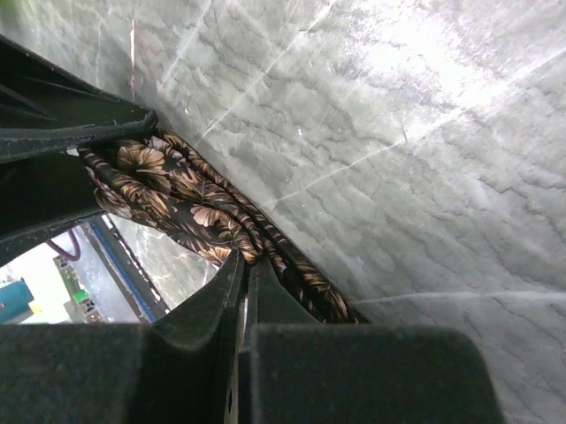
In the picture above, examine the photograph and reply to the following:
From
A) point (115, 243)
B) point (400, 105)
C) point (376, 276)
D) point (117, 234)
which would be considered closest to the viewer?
point (400, 105)

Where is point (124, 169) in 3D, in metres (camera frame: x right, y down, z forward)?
(-0.069, -0.019, 0.163)

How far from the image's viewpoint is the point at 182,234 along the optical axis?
0.154 meters

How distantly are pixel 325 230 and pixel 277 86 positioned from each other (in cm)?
4.5

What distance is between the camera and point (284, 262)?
0.445 ft

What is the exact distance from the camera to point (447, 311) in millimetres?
98

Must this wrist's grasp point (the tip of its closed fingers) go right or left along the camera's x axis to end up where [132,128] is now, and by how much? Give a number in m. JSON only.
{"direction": "left", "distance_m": 0.051}

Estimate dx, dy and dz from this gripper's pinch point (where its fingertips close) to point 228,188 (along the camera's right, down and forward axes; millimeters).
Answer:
(-9, -27, 1)

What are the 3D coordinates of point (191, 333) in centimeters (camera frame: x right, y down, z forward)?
(-1.7, 2.3, 7.1)

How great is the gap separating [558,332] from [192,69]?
130 millimetres

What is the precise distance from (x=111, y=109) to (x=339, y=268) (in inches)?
4.55

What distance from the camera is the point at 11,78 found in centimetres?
15.8

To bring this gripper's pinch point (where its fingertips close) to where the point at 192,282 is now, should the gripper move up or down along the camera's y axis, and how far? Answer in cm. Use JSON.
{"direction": "down", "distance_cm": 2.6}

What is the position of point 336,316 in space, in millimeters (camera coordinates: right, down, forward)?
(17, 34, 125)

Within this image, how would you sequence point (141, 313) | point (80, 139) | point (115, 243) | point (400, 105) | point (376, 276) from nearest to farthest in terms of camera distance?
point (400, 105), point (376, 276), point (80, 139), point (115, 243), point (141, 313)

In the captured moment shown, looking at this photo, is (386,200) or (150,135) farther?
(150,135)

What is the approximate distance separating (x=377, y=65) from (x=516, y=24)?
0.027 metres

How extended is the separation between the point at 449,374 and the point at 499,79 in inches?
2.23

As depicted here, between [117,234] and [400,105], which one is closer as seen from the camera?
[400,105]

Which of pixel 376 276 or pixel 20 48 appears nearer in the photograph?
pixel 376 276

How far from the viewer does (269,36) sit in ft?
0.338

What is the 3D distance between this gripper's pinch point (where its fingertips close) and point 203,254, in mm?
21

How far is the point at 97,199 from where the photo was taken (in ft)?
0.559

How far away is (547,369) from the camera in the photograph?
0.278 feet

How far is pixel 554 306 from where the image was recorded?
0.078 m

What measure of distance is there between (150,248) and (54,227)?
10.7cm

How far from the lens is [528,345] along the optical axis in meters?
0.085
